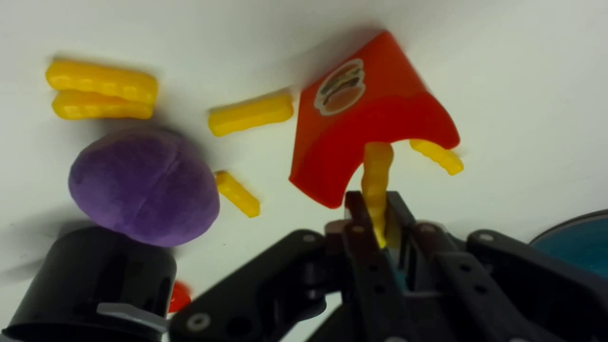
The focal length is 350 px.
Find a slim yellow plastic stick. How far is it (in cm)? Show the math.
Pixel: (72, 75)
Endpoints: (100, 93), (104, 66)
Size in pixels = √((104 − 100)² + (93 − 66)²) = 27 px
True size ≈ 1.5 cm
Depth = focal length × true size ÷ size in pixels = 350 × 1.5 ÷ 27 = 19.4 cm
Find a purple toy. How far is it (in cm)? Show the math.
Pixel: (142, 181)
Endpoints: (126, 235), (169, 131)
Size in pixels = √((169 − 126)² + (235 − 131)²) = 113 px
True size ≈ 6.7 cm
Depth = focal length × true size ÷ size in pixels = 350 × 6.7 ÷ 113 = 20.8 cm
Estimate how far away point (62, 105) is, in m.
0.20
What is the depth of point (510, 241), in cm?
11.9
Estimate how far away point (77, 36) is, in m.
0.18
